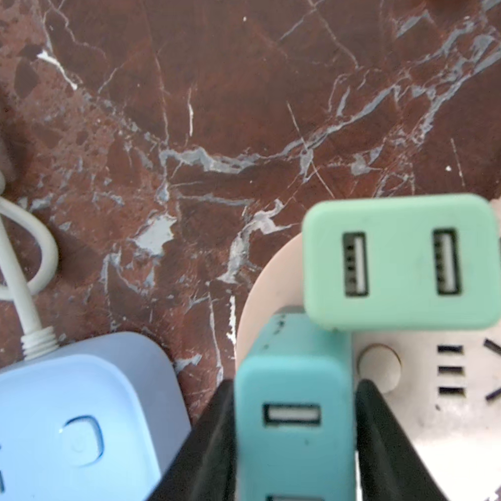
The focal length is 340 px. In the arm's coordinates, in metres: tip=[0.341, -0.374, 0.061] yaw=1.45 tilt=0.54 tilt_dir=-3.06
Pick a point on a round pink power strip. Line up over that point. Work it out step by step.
Round pink power strip: at (469, 429)
Where the gripper would land: (296, 404)
Gap right in the picture ~ 0.054 m
Gap up in the picture ~ -0.015 m
Picture right, in the arm's axes = (cos(yaw), sin(yaw)) = (cos(1.45), sin(1.45)) = (0.121, 0.993)
Picture up, in the arm's axes = (-sin(yaw), cos(yaw)) = (-0.993, 0.121)
Move = gap right * picture right + gap up * picture up = 0.054 * (0.121, 0.993) + (-0.015) * (-0.993, 0.121) = (0.021, 0.052) m
Goal = tip + move = (0.341, -0.374) + (0.021, 0.052) = (0.362, -0.322) m
Length of the move = sqrt(0.021**2 + 0.052**2) = 0.056 m
Lined up already (within 0.02 m)? 0.056 >= 0.02, so no
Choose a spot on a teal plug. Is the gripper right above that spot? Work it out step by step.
Teal plug: at (294, 393)
Where the gripper would land: (296, 404)
Gap right in the picture ~ 0.002 m
Gap up in the picture ~ 0.013 m
Picture right, in the arm's axes = (cos(yaw), sin(yaw)) = (cos(1.45), sin(1.45)) = (0.121, 0.993)
Picture up, in the arm's axes = (-sin(yaw), cos(yaw)) = (-0.993, 0.121)
Move = gap right * picture right + gap up * picture up = 0.002 * (0.121, 0.993) + 0.013 * (-0.993, 0.121) = (-0.013, 0.004) m
Goal = tip + move = (0.341, -0.374) + (-0.013, 0.004) = (0.328, -0.370) m
Length of the move = sqrt((-0.013)**2 + 0.004**2) = 0.014 m
Lined up (within 0.02 m)? 0.014 < 0.02, so yes
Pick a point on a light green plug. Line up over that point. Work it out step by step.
Light green plug: at (399, 264)
Where the gripper would land: (296, 404)
Gap right in the picture ~ 0.024 m
Gap up in the picture ~ 0.039 m
Picture right, in the arm's axes = (cos(yaw), sin(yaw)) = (cos(1.45), sin(1.45)) = (0.121, 0.993)
Picture up, in the arm's axes = (-sin(yaw), cos(yaw)) = (-0.993, 0.121)
Move = gap right * picture right + gap up * picture up = 0.024 * (0.121, 0.993) + 0.039 * (-0.993, 0.121) = (-0.036, 0.029) m
Goal = tip + move = (0.341, -0.374) + (-0.036, 0.029) = (0.305, -0.345) m
Length of the move = sqrt((-0.036)**2 + 0.029**2) = 0.046 m
Lined up already (within 0.02 m)? 0.046 >= 0.02, so no
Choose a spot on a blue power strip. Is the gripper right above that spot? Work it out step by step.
Blue power strip: at (56, 429)
Where the gripper would land: (296, 404)
Gap right in the picture ~ -0.094 m
Gap up in the picture ~ -0.023 m
Picture right, in the arm's axes = (cos(yaw), sin(yaw)) = (cos(1.45), sin(1.45)) = (0.121, 0.993)
Picture up, in the arm's axes = (-sin(yaw), cos(yaw)) = (-0.993, 0.121)
Move = gap right * picture right + gap up * picture up = -0.094 * (0.121, 0.993) + (-0.023) * (-0.993, 0.121) = (0.011, -0.096) m
Goal = tip + move = (0.341, -0.374) + (0.011, -0.096) = (0.352, -0.470) m
Length of the move = sqrt(0.011**2 + (-0.096)**2) = 0.097 m
Lined up (within 0.02 m)? 0.097 >= 0.02, so no
